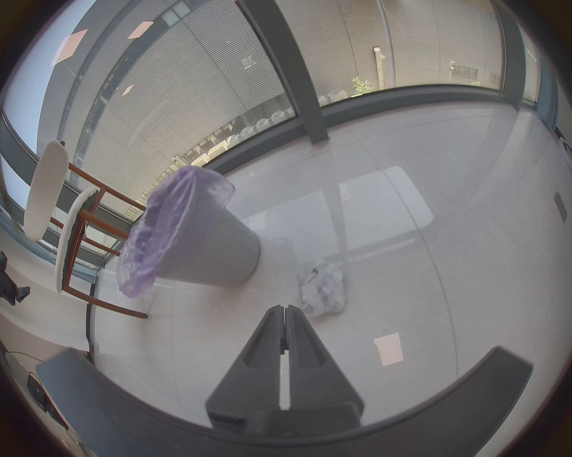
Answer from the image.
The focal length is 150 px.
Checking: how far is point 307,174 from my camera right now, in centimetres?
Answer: 45.1 cm.
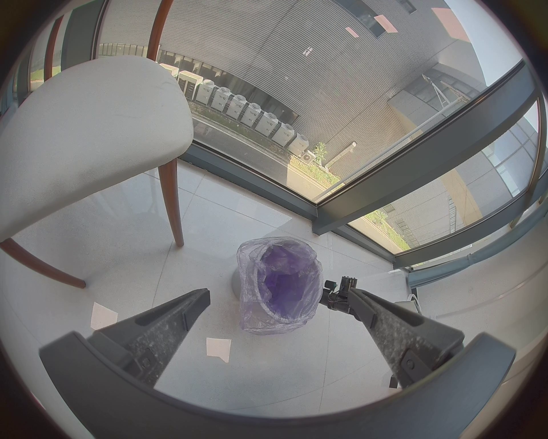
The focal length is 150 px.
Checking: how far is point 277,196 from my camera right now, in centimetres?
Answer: 72.5 cm.
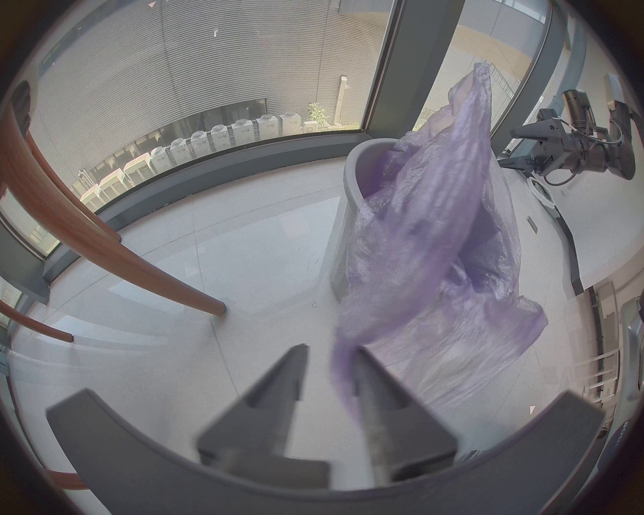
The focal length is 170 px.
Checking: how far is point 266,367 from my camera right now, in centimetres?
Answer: 26.7 cm.
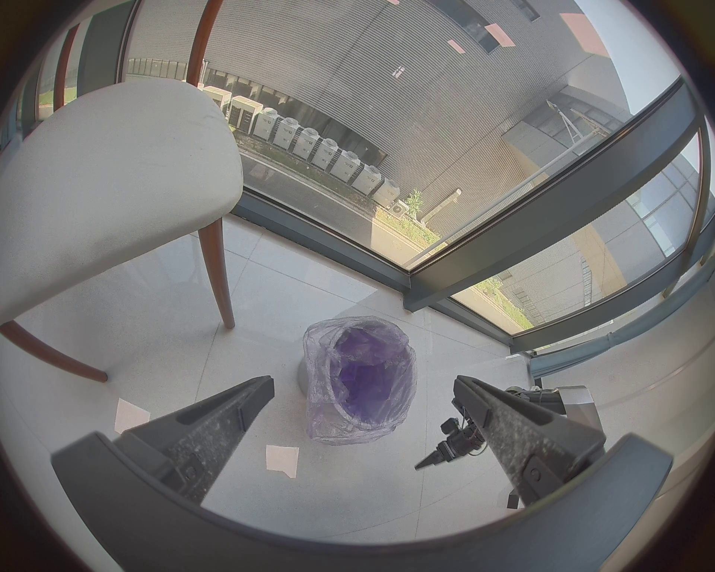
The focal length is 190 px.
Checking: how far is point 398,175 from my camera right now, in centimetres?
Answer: 53.0 cm.
